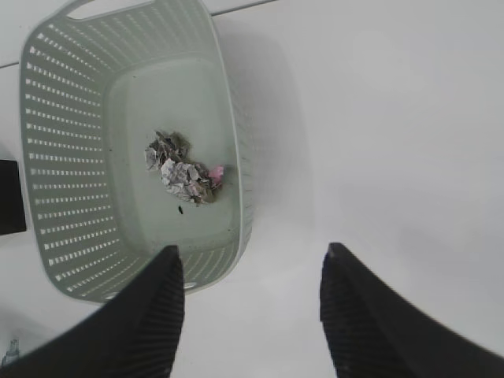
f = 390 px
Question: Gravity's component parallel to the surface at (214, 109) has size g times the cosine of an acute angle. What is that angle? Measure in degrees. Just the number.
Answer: 89

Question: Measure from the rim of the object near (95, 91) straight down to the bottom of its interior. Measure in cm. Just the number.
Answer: 8.8

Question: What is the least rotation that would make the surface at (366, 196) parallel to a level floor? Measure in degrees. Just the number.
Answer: 0

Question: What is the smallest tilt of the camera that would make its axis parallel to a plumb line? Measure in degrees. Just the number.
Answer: 11

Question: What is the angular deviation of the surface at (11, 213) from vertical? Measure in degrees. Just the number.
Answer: 1

